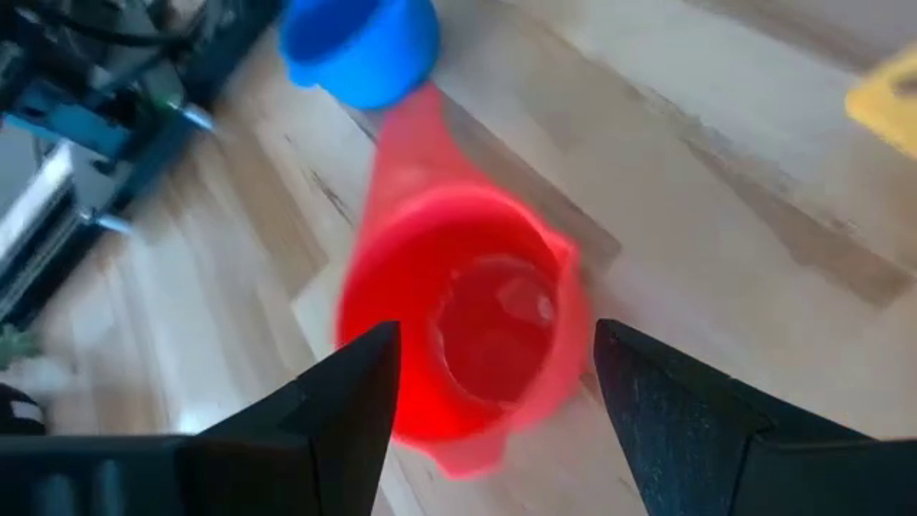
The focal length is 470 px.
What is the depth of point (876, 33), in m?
0.147
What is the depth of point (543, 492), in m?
0.154
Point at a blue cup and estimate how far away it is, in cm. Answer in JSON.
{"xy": [358, 42], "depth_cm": 20.6}
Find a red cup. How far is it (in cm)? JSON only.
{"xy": [466, 330], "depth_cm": 18.3}
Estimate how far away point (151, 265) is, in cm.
32.3
